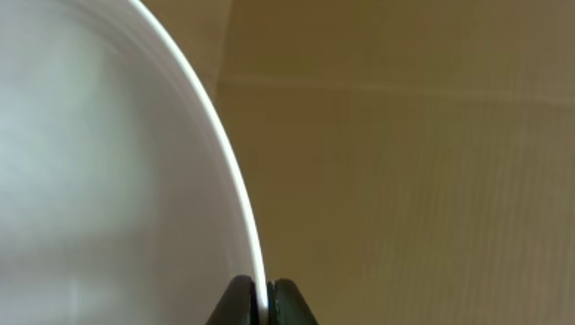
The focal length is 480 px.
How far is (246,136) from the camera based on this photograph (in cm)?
55.1

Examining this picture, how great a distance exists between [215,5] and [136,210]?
0.482m

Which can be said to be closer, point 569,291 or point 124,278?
point 124,278

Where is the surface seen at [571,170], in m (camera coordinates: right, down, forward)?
(0.239, 0.006, 0.416)

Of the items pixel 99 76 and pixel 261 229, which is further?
pixel 261 229

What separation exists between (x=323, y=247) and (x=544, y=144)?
0.737ft

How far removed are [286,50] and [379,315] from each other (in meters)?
0.294

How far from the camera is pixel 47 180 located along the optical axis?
123mm

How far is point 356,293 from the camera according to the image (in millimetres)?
478

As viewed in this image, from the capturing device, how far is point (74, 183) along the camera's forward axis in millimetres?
122

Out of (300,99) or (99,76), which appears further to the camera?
(300,99)

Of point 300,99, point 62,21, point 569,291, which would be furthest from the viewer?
point 300,99

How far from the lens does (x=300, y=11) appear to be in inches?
21.28

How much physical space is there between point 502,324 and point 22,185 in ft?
1.354

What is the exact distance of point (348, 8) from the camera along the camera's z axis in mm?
515

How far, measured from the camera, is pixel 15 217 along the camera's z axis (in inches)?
4.92

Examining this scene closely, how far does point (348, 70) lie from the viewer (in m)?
0.507

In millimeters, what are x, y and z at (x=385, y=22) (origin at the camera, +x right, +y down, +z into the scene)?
(102, -146, 496)

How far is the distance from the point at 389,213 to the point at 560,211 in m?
0.143

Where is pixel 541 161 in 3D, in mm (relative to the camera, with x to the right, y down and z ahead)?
(219, -1, 425)

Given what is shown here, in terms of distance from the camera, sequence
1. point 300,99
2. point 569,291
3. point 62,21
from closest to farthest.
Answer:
point 62,21 < point 569,291 < point 300,99

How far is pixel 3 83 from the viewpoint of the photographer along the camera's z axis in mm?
122

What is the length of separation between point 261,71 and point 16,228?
447 millimetres
